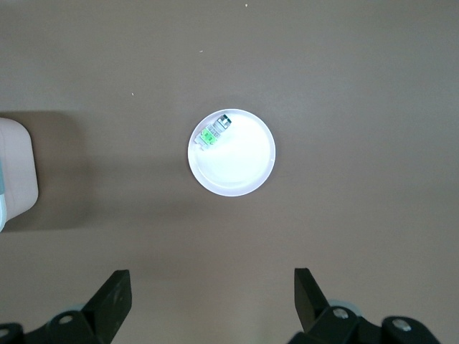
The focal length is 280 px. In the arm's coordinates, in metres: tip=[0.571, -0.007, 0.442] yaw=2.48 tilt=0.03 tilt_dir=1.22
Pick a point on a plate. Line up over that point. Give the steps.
Plate: pixel (232, 168)
Spot straight below the gripper: (222, 172)
Gap right in the picture ≈ 0.021 m
Gap up in the picture ≈ 0.007 m
Picture right, in the arm's axes = (cos(yaw), sin(yaw)) = (cos(2.48), sin(2.48)) = (-0.789, 0.614)
Picture up, in the arm's axes = (-sin(yaw), cos(yaw)) = (-0.614, -0.789)
Move = gap right · picture right + gap up · picture up = 0.021 · (-0.789, 0.614) + 0.007 · (-0.614, -0.789) = (-0.021, 0.007) m
Target = tip + move = (0.571, -0.007) + (-0.021, 0.007) = (0.550, 0.000) m
Length of the move = √((-0.021)² + 0.007²) = 0.022 m
Lined up before the move (within 0.02 m)? 0.022 ≥ 0.02, so no
